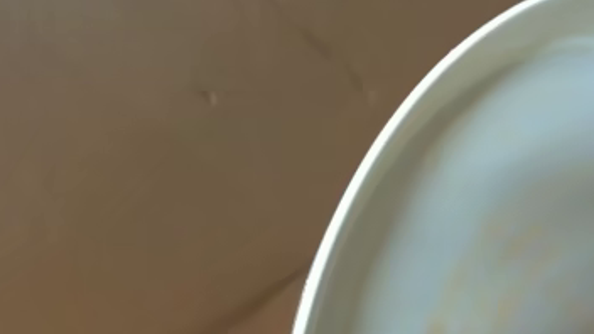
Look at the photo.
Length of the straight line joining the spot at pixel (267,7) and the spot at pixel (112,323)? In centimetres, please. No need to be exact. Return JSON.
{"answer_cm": 43}
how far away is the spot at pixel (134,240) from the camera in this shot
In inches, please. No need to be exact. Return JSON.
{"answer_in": 23}
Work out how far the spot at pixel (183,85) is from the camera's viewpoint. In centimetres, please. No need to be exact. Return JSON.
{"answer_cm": 49}
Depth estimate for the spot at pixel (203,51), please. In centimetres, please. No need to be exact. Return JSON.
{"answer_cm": 47}
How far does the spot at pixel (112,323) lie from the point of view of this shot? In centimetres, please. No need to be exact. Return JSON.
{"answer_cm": 65}
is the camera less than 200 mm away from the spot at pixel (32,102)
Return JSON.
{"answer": false}
